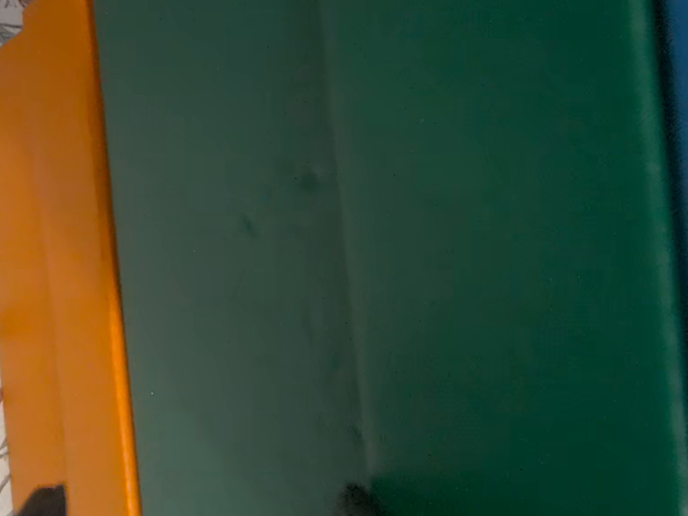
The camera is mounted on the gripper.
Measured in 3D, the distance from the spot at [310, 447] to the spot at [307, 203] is 4 cm.
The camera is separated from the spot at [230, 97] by 11 cm.
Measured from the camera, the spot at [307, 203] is 10 cm away.
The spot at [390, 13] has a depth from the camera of 8 cm.
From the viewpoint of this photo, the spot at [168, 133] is 12 cm away.
